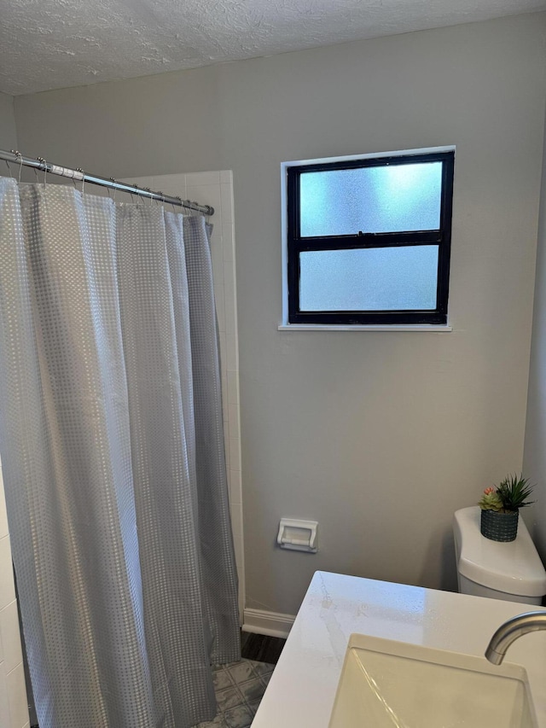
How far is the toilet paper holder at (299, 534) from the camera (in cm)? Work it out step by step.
Endpoints: (276, 536), (317, 536)
Real size ≈ 18.1 cm
Apparent size = 317 − 276 = 41 px
Focal length ≈ 480 px
Depth = focal length × real size / apparent size = 480 × 18.1 / 41 = 211.9 cm
